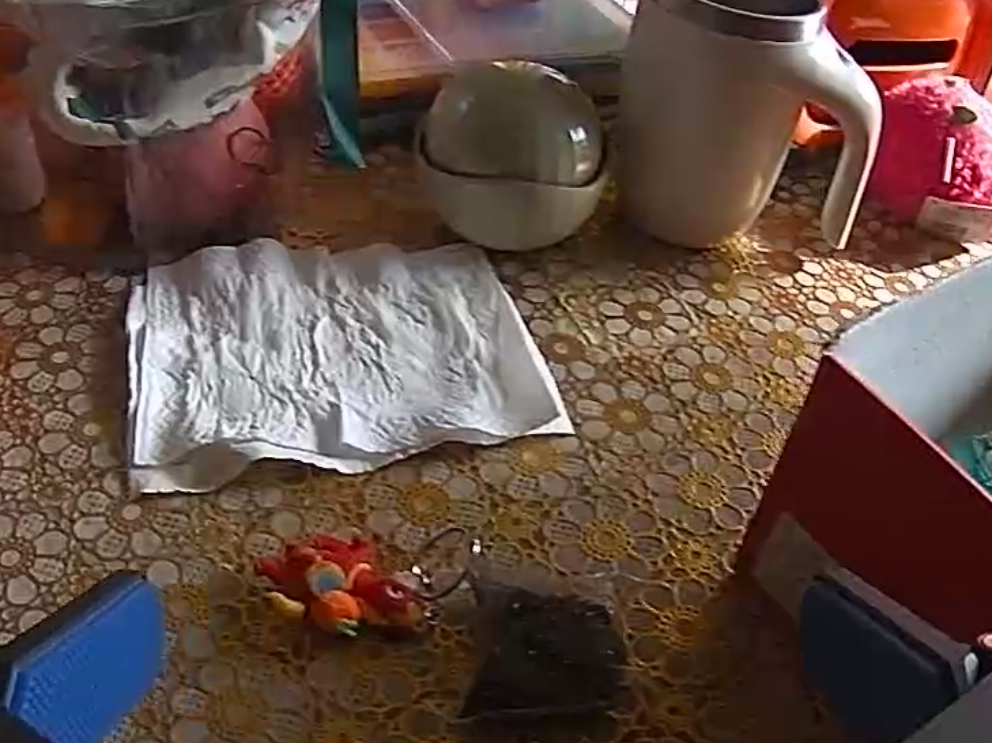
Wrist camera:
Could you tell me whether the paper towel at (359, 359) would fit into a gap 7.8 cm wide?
No

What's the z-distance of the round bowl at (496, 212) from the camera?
45.7 cm

